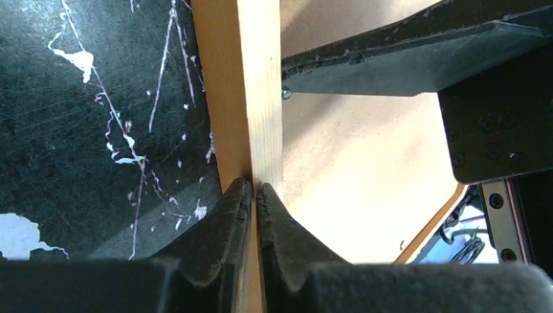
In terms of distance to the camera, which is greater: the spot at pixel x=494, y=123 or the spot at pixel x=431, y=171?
The spot at pixel x=431, y=171

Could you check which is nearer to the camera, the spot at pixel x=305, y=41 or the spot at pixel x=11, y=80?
The spot at pixel x=11, y=80

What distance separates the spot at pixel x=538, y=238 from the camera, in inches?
Approx. 6.1 inches

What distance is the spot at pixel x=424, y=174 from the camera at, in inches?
Approx. 13.8 inches

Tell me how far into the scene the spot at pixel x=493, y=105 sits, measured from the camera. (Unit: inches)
Approx. 5.9 inches

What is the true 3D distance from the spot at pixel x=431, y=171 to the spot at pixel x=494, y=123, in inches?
Approx. 8.8 inches

